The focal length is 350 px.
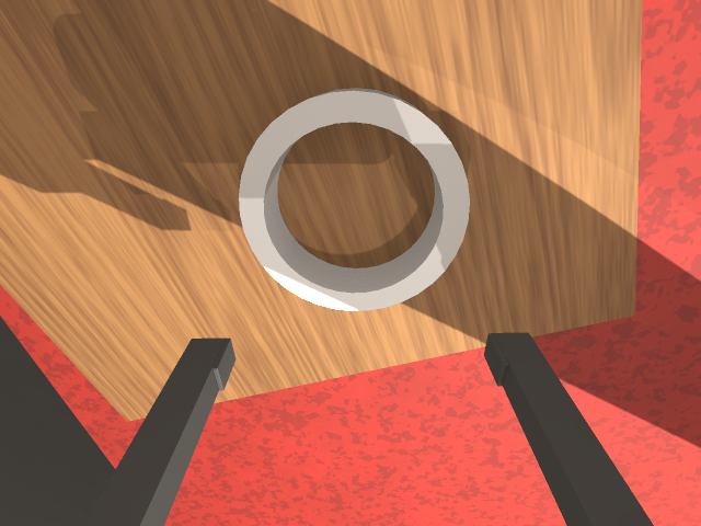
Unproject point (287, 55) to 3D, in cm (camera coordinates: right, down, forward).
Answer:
(-2.6, -8.5, 14.5)

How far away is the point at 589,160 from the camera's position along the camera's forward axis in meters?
0.157

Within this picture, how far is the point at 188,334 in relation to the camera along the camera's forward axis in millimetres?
219

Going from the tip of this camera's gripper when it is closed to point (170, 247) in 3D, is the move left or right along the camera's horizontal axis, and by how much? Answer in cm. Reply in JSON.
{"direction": "left", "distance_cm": 10.0}

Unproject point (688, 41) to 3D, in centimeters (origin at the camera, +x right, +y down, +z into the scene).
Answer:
(12.8, -8.4, 13.5)

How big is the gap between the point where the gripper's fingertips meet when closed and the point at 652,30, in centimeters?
16.2

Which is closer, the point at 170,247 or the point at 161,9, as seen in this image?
the point at 161,9

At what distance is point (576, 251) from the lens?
177 mm

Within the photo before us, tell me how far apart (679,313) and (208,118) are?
0.853 feet

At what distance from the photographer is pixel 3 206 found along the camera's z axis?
0.607 feet

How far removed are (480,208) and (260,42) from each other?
4.73 inches

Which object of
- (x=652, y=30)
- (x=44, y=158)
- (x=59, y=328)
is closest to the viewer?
(x=652, y=30)

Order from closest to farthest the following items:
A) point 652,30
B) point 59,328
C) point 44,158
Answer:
point 652,30 < point 44,158 < point 59,328

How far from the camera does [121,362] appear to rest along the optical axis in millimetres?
234

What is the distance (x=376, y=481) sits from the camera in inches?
11.06

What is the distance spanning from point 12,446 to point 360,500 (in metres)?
2.487

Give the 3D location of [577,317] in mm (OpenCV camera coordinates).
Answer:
(125, 30, 196)

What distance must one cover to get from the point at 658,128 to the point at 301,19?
0.506 feet

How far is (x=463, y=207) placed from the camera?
0.478 ft

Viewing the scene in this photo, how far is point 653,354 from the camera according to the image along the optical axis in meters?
0.205

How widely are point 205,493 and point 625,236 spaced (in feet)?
1.176

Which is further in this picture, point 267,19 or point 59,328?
point 59,328

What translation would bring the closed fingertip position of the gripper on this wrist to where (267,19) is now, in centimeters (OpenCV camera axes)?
(-3.6, -12.6, 0.8)

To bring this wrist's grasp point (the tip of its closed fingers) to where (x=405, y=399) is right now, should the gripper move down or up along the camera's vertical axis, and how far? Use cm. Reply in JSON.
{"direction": "down", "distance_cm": 6.0}

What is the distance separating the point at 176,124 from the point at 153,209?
4.6 centimetres

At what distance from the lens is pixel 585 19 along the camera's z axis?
5.24 inches
